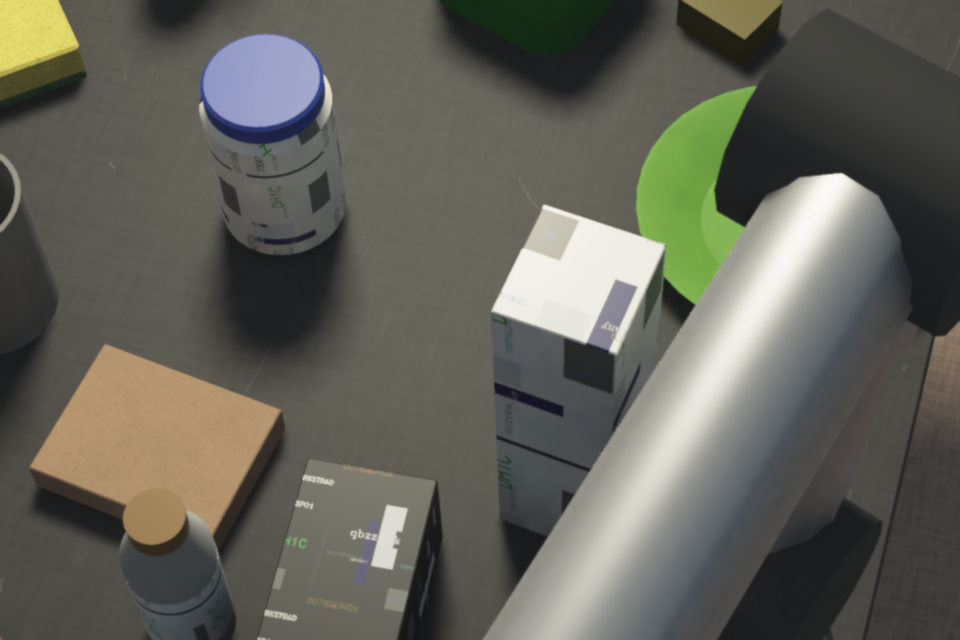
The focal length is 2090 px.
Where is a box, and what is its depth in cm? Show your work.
Location: (157, 441)
Edges: (63, 413), (254, 484)
Size in the image = √((254 - 63)² + (484 - 413)²) = 204 px
Actual size ≈ 11.4 cm
Depth = focal length × actual size / size in the image = 2090 × 11.4 / 204 = 116.8 cm
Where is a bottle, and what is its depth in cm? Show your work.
Location: (174, 570)
Edges: (127, 583), (218, 555)
Size in the image = √((218 - 127)² + (583 - 555)²) = 95 px
Actual size ≈ 4.6 cm
Depth = focal length × actual size / size in the image = 2090 × 4.6 / 95 = 101.2 cm
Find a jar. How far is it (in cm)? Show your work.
Location: (273, 144)
Edges: (210, 156), (336, 131)
Size in the image = √((336 - 210)² + (156 - 131)²) = 128 px
Actual size ≈ 7.1 cm
Depth = focal length × actual size / size in the image = 2090 × 7.1 / 128 = 115.9 cm
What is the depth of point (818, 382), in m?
0.74
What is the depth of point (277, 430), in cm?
115.3
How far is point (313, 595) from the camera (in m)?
1.04
